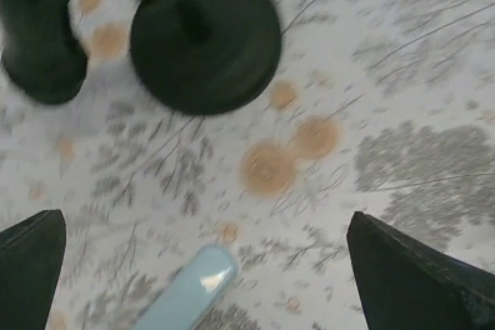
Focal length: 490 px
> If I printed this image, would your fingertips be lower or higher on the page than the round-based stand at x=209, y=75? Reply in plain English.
The fingertips are lower in the image.
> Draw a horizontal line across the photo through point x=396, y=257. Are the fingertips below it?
No.
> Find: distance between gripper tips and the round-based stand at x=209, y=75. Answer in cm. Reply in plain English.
I estimate 21.4 centimeters.
